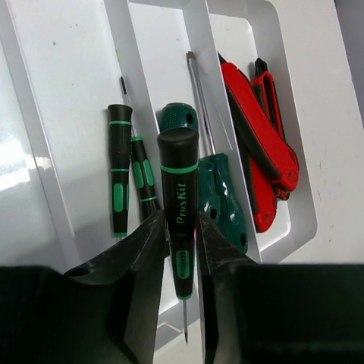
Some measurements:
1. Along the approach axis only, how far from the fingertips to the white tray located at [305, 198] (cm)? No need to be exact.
12 centimeters
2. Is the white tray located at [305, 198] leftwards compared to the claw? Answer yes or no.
no
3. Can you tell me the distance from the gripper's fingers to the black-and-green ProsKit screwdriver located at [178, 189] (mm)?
30 millimeters
